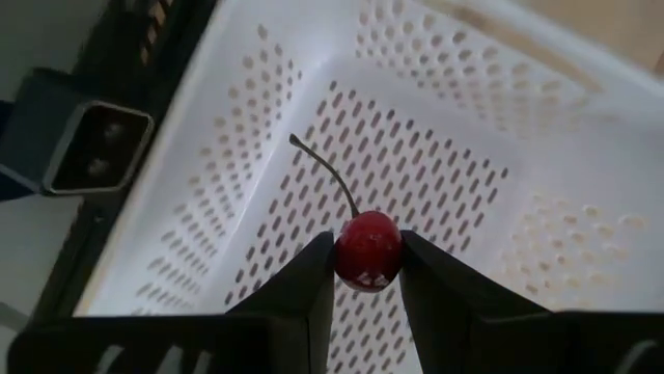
Prompt: Would the surface at (272, 141) be more than 30 centimeters from the camera in this shot?
Response: no

Prompt: Which is farther out, the surface at (134, 48) or the surface at (530, 86)?
Response: the surface at (134, 48)

Prompt: does the camera sit more than 20 centimeters from the surface at (517, 244)
Response: no

Prompt: Estimate the camera's range to the surface at (378, 25). Answer in centimetres.
Response: 12.6 centimeters

